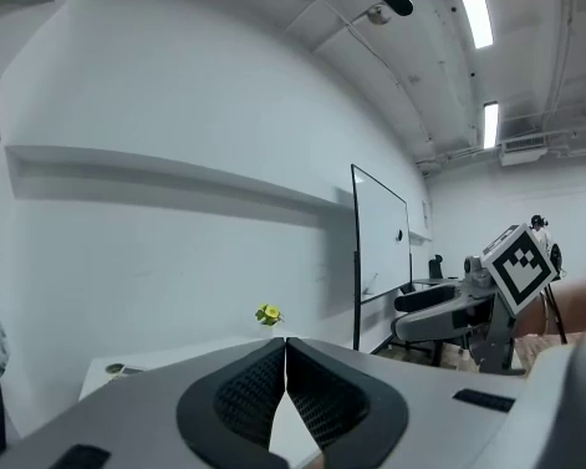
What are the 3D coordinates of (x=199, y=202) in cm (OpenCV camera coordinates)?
(-45.7, -16.2, 85.1)

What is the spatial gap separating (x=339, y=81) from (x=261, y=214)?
1.958 meters

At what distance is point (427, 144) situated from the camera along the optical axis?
3.361 metres

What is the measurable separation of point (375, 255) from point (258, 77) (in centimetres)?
147.0

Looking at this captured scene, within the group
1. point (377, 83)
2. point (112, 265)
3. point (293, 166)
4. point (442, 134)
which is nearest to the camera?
point (112, 265)

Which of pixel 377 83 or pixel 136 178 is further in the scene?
pixel 377 83

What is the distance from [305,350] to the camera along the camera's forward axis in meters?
0.091

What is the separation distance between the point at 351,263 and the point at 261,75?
1664 mm

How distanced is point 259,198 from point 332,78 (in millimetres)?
1749

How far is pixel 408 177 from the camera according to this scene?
3188 mm

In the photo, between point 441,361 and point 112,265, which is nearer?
point 112,265

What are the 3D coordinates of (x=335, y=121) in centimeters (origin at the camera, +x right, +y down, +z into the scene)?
(39.5, -103.7, 156.0)

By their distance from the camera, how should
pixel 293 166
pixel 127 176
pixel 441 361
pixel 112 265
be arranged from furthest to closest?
pixel 441 361 > pixel 293 166 > pixel 127 176 > pixel 112 265

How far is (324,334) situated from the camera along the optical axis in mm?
1338

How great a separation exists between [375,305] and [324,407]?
7.337 feet

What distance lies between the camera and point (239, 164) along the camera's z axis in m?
0.849

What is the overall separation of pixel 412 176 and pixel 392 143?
3.572ft

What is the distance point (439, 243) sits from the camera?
4.175 m

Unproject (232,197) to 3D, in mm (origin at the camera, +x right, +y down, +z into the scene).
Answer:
(-330, -205, 976)

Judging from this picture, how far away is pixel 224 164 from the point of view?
797 mm

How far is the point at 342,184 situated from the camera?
1456 millimetres

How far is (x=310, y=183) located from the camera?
1.180 m
